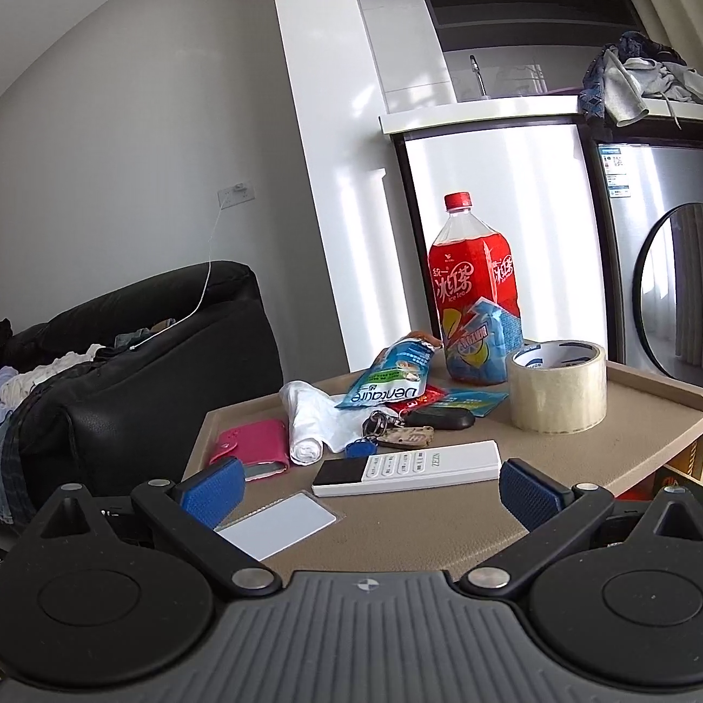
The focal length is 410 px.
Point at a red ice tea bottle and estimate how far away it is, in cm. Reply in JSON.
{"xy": [474, 293], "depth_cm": 40.8}
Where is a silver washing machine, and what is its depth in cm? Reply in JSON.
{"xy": [685, 259], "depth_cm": 81.2}
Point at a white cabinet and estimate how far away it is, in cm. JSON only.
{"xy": [550, 243], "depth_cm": 90.9}
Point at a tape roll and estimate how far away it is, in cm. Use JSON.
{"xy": [558, 386], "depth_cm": 29.0}
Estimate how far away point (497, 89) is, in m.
1.290
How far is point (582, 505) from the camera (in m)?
0.082
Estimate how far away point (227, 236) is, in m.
1.618
